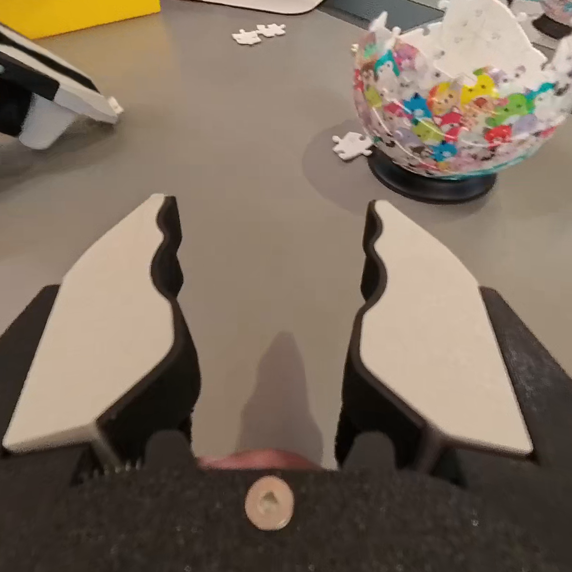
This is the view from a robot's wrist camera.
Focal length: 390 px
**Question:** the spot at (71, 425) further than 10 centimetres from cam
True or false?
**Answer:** false

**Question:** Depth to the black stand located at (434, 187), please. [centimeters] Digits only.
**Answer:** 26.2

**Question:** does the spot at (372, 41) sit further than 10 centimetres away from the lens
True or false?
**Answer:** true

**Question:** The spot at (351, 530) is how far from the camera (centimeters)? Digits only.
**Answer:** 5.2

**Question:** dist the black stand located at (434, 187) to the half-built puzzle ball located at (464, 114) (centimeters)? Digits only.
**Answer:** 7.4

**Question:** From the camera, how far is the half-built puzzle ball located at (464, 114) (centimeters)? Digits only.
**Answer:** 19.1

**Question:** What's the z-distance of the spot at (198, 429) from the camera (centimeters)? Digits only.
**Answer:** 18.4

